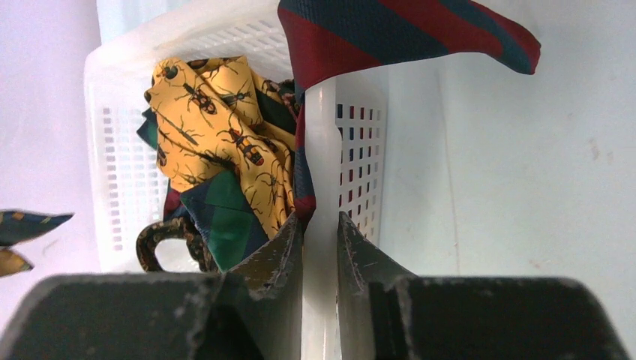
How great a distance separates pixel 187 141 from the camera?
206mm

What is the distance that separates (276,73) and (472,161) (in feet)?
0.476

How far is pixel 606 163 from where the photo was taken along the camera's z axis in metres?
0.143

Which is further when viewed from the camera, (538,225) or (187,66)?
(187,66)

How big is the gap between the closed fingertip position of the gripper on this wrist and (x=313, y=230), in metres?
0.025

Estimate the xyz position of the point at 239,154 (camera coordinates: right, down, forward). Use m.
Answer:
(-0.051, -0.016, 0.201)

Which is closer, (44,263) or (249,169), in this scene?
(249,169)

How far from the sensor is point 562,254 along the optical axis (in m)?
0.157

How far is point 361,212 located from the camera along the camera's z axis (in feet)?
0.589

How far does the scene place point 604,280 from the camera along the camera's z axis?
0.148 meters

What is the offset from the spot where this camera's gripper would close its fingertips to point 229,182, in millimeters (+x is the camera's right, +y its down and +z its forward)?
(-56, -17, 50)

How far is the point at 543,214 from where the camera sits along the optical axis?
161mm

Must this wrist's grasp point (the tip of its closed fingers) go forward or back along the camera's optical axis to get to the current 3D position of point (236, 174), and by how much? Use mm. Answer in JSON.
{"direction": "forward", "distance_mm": 55}

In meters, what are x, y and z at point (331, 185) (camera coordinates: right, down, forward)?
(0.004, 0.002, 0.121)

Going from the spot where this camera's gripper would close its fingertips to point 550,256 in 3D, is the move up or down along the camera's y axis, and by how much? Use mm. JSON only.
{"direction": "down", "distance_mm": 20}

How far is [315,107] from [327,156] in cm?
1.8

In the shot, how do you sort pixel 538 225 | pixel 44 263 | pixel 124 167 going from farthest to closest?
pixel 44 263
pixel 124 167
pixel 538 225

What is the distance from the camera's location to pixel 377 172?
0.667ft

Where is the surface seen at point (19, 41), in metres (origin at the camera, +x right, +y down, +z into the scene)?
(-0.543, -0.250, 0.577)

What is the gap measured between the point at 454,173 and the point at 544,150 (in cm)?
4.6

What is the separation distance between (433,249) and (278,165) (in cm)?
11.1

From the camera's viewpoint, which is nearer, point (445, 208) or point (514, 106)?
point (514, 106)

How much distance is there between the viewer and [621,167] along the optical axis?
140 mm

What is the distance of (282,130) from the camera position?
0.688 ft

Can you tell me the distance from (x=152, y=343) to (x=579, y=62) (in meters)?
0.189

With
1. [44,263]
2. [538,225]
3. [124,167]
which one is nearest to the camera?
[538,225]

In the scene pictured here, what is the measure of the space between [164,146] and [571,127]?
0.233 metres
